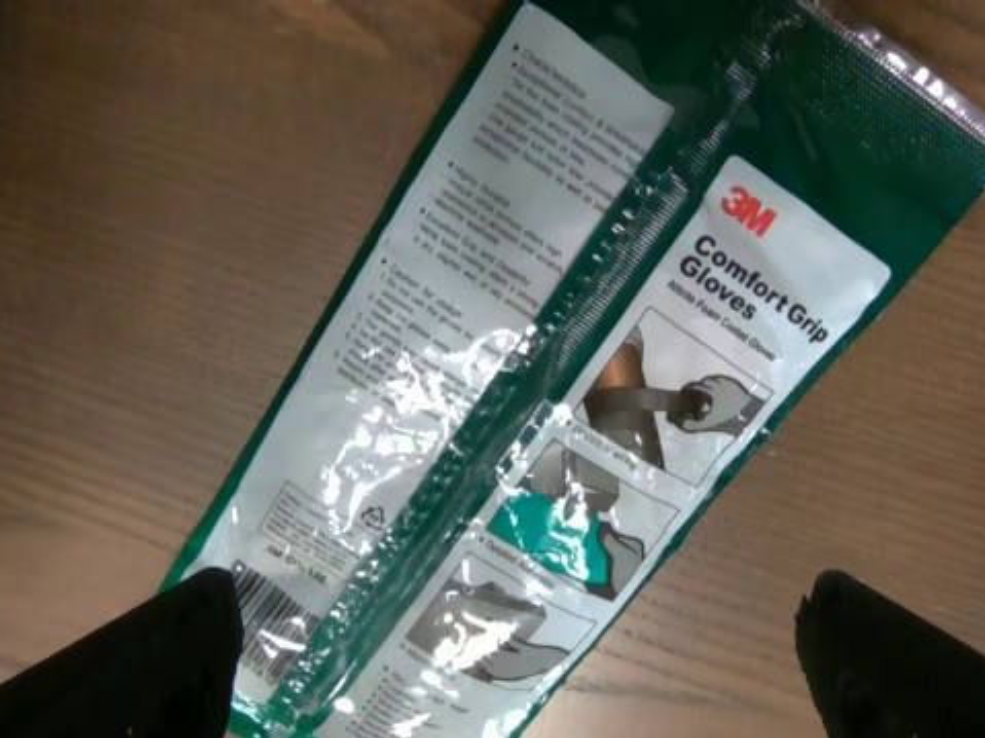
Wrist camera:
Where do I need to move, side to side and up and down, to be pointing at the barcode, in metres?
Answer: Left 0.085 metres; down 0.116 metres
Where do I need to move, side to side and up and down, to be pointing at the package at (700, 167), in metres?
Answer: Right 0.053 metres; up 0.041 metres
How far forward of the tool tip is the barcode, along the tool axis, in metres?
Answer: About 0.105 metres
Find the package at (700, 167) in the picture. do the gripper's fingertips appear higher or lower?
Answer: Lower
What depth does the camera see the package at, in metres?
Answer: About 0.189 metres
